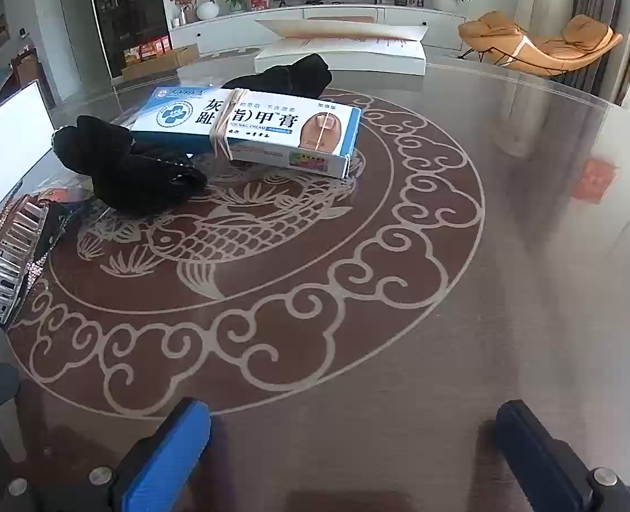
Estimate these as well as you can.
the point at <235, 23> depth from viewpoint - 8 ft
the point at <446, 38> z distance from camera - 7 ft
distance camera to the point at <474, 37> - 5 ft
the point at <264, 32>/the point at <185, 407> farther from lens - the point at <264, 32>
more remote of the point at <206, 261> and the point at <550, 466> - the point at <206, 261>
